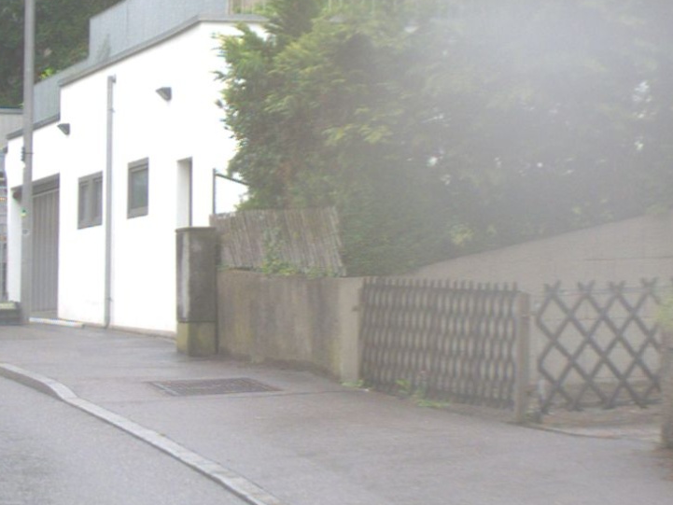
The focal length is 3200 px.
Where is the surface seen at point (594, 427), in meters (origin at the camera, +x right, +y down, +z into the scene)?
(1.80, 1.22, 22.50)

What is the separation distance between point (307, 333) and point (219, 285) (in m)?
3.21

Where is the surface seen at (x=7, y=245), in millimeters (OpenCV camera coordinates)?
(-6188, -137, 59952)

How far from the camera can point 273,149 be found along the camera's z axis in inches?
1470

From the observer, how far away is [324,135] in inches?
1180

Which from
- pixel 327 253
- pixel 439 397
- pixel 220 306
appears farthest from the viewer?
pixel 220 306

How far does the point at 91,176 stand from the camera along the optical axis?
152ft

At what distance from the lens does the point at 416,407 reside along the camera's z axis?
983 inches

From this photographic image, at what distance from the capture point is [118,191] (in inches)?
1777

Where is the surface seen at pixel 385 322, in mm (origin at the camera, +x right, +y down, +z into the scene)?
(409, 590, 27318)

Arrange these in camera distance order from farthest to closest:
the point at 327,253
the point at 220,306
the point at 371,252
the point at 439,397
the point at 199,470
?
the point at 220,306 → the point at 327,253 → the point at 371,252 → the point at 439,397 → the point at 199,470

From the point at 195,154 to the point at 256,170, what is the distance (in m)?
2.20

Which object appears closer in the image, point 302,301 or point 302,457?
point 302,457

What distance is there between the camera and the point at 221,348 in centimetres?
3309

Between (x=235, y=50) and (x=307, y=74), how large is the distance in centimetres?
702

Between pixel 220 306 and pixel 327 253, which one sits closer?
pixel 327 253

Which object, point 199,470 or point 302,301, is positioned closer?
point 199,470

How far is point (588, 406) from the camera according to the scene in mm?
22605

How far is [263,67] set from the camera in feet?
103

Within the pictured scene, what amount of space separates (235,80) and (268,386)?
10412 mm

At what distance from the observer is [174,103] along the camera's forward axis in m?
40.7

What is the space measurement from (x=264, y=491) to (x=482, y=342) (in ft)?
21.5

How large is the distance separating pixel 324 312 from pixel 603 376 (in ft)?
9.90
